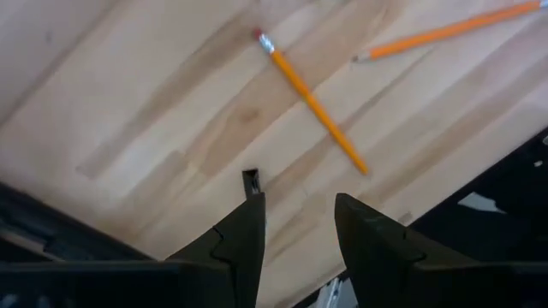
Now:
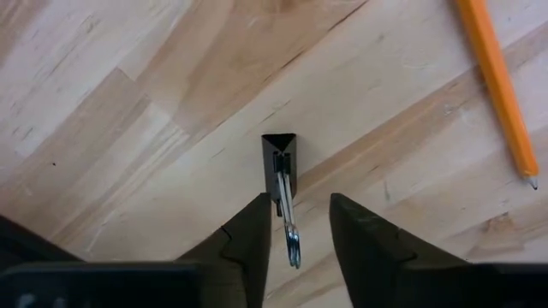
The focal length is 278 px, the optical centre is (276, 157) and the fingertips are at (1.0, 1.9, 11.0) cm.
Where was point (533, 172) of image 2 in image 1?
[366, 173]
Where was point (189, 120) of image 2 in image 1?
[207, 168]
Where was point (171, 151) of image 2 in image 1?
[198, 184]
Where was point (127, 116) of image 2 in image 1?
[177, 170]
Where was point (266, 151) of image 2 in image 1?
[245, 178]
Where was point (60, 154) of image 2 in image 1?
[141, 192]
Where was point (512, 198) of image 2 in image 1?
[362, 186]
